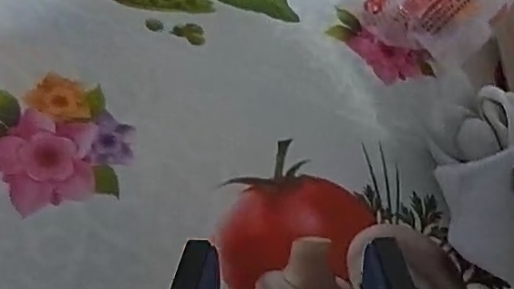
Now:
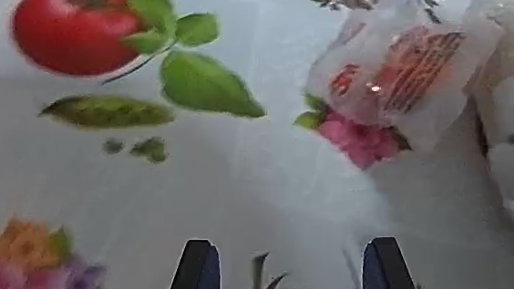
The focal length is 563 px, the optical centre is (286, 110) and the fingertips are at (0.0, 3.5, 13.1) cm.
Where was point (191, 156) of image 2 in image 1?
[227, 44]
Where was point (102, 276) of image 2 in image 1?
[131, 135]
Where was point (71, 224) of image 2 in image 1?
[106, 86]
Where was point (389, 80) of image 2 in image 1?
[419, 6]
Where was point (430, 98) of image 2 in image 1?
[458, 25]
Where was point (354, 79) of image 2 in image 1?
[386, 1]
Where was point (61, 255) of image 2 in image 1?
[93, 112]
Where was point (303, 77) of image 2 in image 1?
out of view
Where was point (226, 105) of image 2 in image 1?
[263, 7]
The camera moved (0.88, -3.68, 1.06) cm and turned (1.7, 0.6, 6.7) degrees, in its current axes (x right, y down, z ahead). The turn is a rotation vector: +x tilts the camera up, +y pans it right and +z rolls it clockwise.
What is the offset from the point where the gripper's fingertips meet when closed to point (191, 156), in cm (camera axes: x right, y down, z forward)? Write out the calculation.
In image 1: (227, 44)
Lens distortion: small
Corrected for the turn = (227, 44) rotated by (-1.7, -0.6, -6.7) degrees = (215, 68)
Disparity in y = 68 - 156 = -88 px
Pixels from centre = 68 - 110 = -42 px
Depth = (focal length * move down - pixels from centre * move ahead) / disparity = (563 * (-3.68) - (-42) * 1.06) / (-88) = (-2071.84 - (-44.52)) / (-88) = -2027.32 / (-88) = 23.0 cm
Right of the camera = (x - centre x) * depth / focal length = (191 - 286) * 23.0 / 563 = -3.9 cm
Down from the camera = (y - centre y) * depth / focal length = (156 - 110) * 23.0 / 563 = 1.9 cm
From the fingertips = (right, down, depth) - fingertips = (-3.9, 1.9, 23.0) - (0.0, 3.5, 13.1) = (-3.9, -1.6, 9.9) cm
Between the fingers? no
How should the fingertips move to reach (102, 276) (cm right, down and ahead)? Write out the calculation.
In image 1: (131, 135)
Lens distortion: too large to triangulate
Estimated depth: about 18.3 cm
Right of the camera: about -6.4 cm
Down from the camera: about 5.8 cm
From the fingertips = (right, down, depth) - fingertips = (-6.4, 5.8, 18.3) - (0.0, 3.5, 13.1) = (-6.4, 2.3, 5.2) cm
Between the fingers? no
